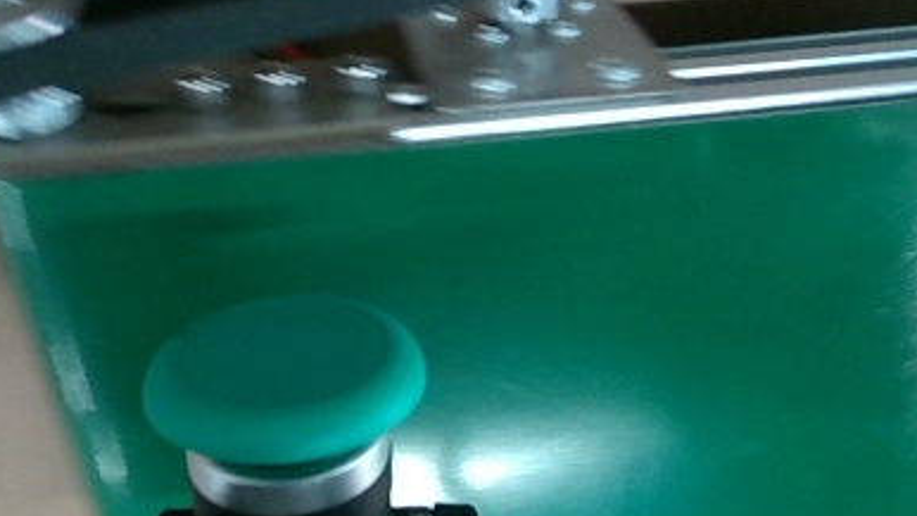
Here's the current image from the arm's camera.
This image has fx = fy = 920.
camera depth of the green button:
0.12 metres
true width of the green button:
0.04 metres
